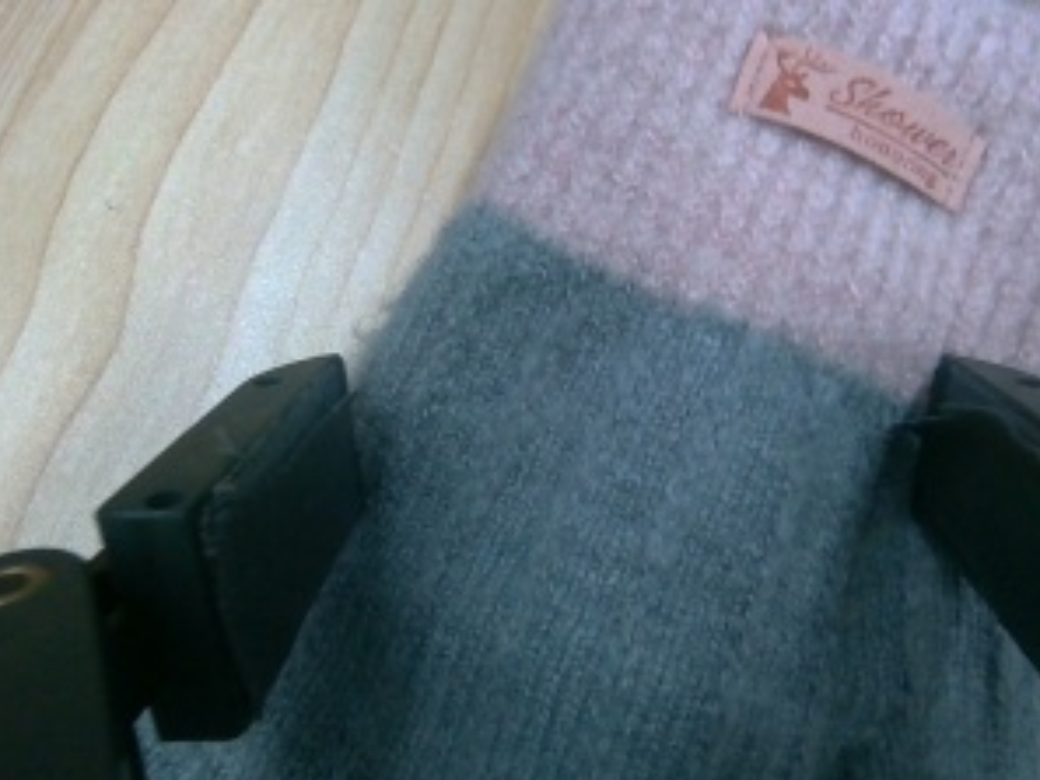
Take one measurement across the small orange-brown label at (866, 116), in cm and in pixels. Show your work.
Physical size ~ 3.0 cm
Edge pixels: (747, 63), (974, 165)
Size in pixels = sqrt((974 - 747)**2 + (165 - 63)**2) = 249 px
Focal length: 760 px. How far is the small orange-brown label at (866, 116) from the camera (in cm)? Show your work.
Depth = focal length * physical size / size in pixels = 760 * 3.0 / 249 = 9.2 cm
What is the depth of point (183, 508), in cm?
6.0
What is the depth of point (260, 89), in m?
0.127
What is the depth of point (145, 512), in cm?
6.0
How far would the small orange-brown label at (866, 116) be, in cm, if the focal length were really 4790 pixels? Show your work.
Depth = focal length * physical size / size in pixels = 4790 * 3.0 / 249 = 57.7 cm
